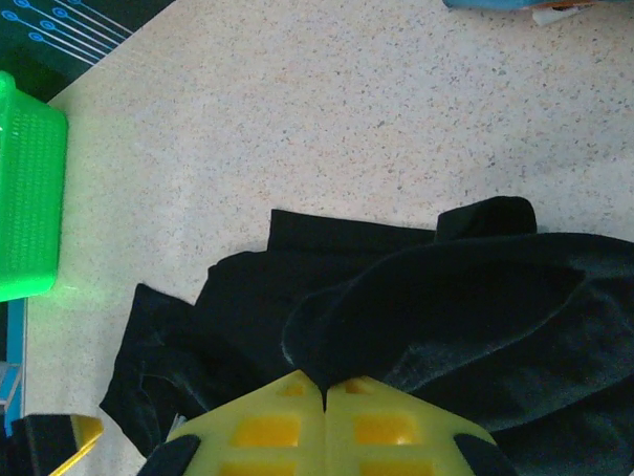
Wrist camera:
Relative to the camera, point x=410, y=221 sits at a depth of 334 mm.
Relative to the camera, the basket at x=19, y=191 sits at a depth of 607 mm.
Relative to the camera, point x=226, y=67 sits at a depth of 480 mm.
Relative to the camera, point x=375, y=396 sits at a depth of 75 mm.
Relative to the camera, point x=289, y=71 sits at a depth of 424 mm.
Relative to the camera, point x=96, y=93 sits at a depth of 651 mm.
